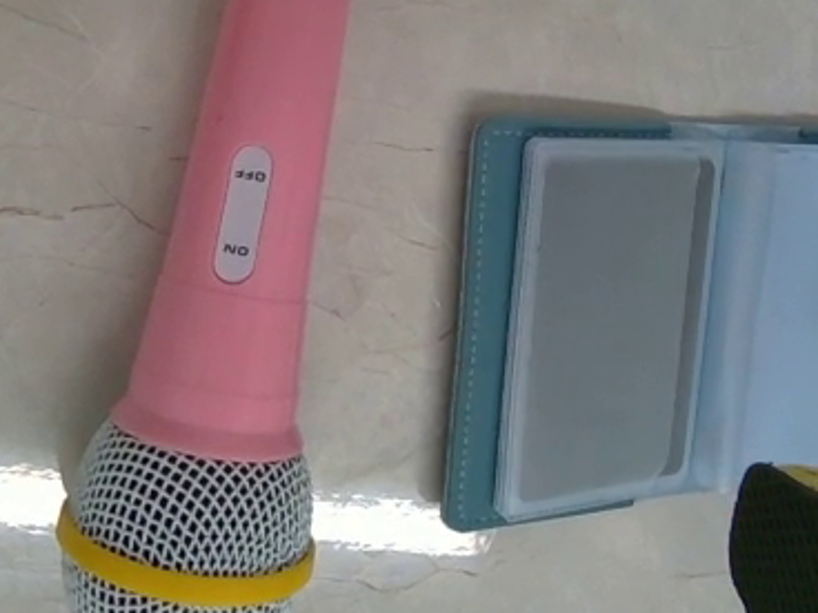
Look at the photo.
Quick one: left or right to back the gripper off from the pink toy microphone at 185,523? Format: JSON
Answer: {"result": "right"}
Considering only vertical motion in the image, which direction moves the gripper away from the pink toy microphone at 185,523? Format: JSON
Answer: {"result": "up"}
